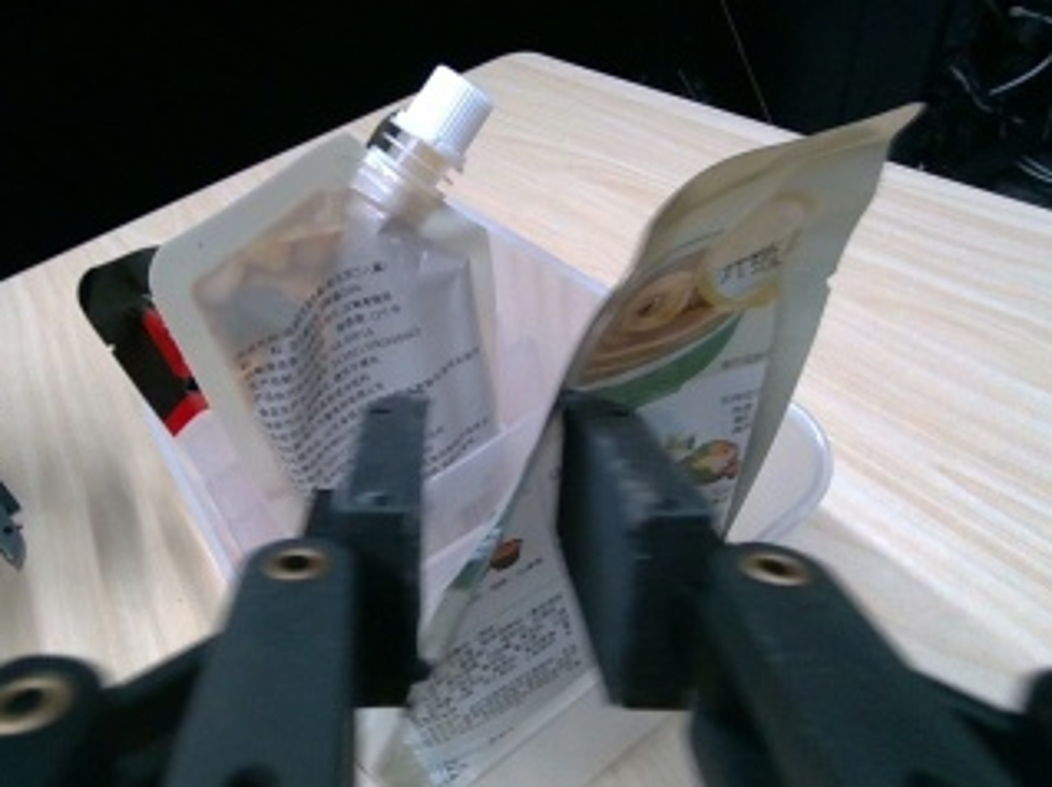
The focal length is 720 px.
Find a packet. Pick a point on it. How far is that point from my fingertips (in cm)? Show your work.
Where the fingertips would meet: at (479, 438), depth ≈ 11.2 cm
Packet: at (322, 295), depth ≈ 19.0 cm
Ahead = object depth - fingertip depth = 19.0 - 11.2 = 7.8 cm
Right of the fingertips ≈ -3.5 cm
Down from the fingertips ≈ -3.3 cm
Total distance = √(ahead² + right² + down²) = √(7.8² + (-3.5)² + (-3.3)²) = 9.2 cm
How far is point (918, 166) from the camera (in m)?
1.270
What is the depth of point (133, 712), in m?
0.062
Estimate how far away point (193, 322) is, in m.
0.157
